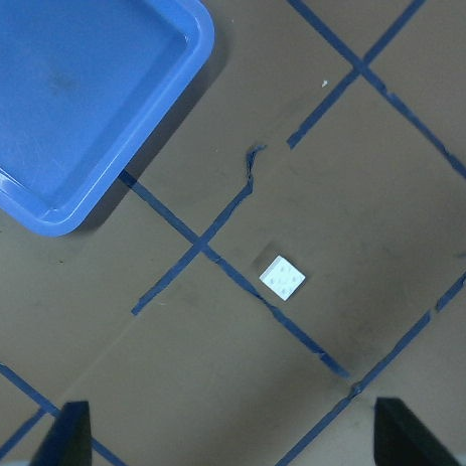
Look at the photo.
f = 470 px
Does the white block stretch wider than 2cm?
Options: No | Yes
Yes
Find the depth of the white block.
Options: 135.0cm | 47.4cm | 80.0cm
47.4cm
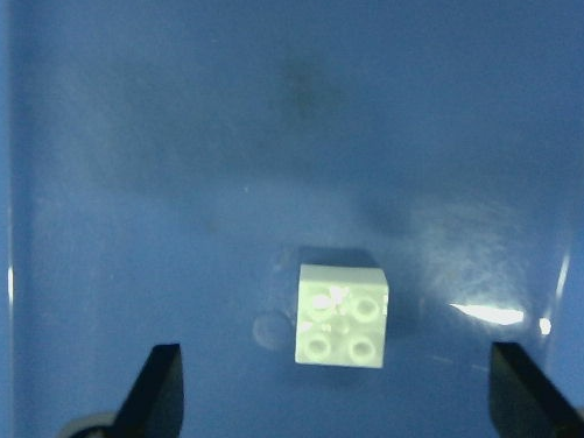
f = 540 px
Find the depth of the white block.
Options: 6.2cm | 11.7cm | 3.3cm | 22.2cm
22.2cm
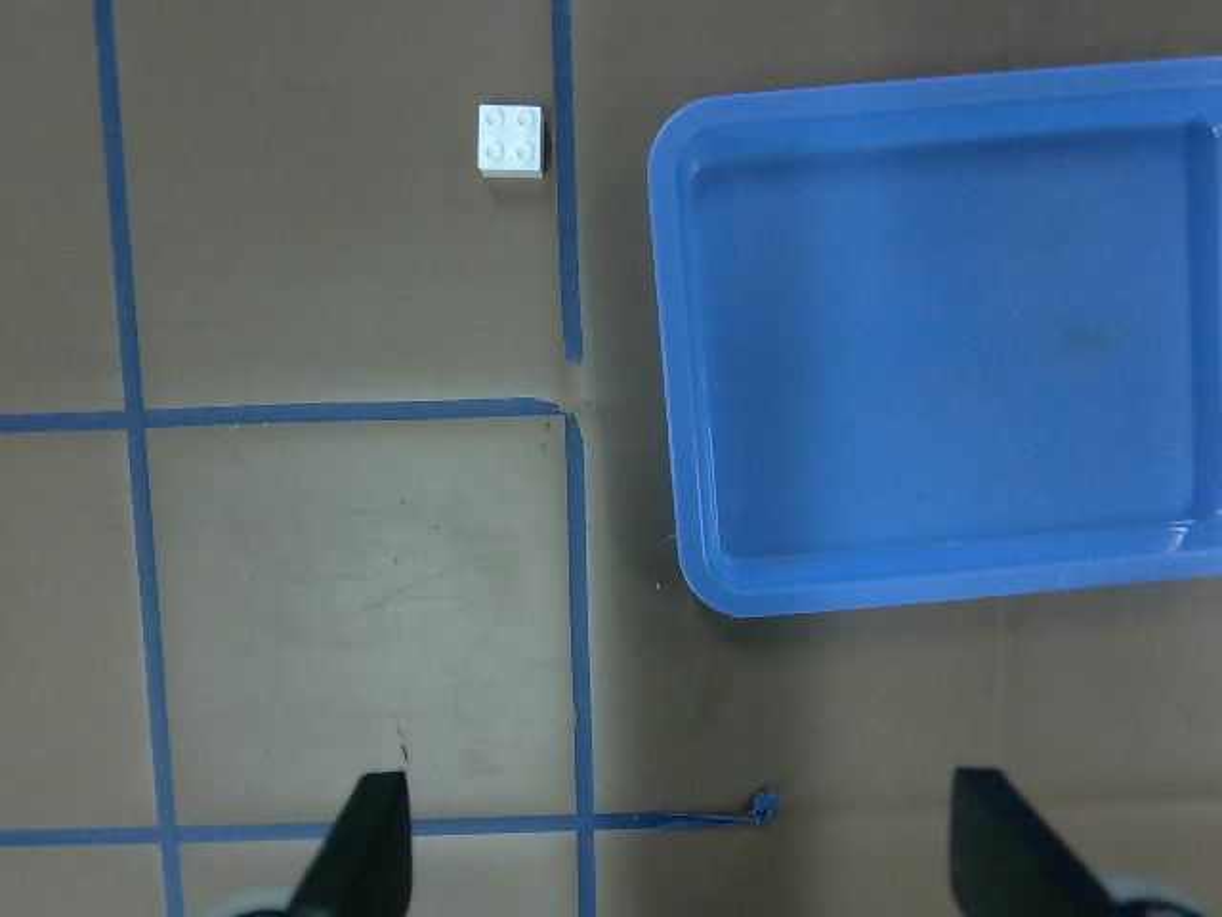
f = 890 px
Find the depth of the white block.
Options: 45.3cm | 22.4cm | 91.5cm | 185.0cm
45.3cm
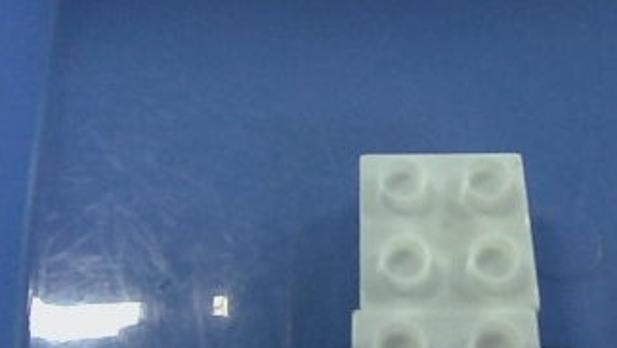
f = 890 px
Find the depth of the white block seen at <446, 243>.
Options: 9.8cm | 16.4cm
16.4cm
